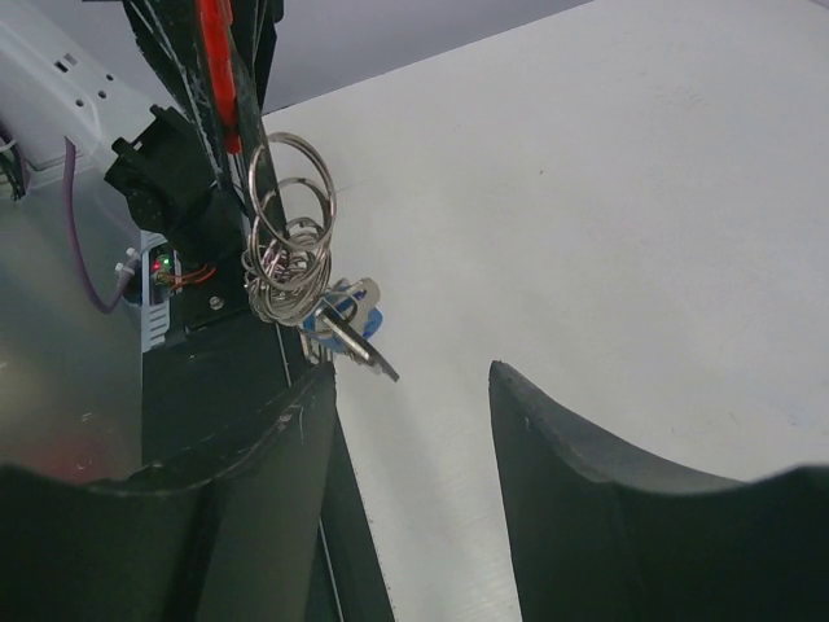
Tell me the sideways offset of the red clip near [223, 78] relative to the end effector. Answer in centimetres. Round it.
Close to 6 cm to the left.
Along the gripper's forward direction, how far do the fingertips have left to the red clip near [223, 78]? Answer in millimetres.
That'd be 85 mm.
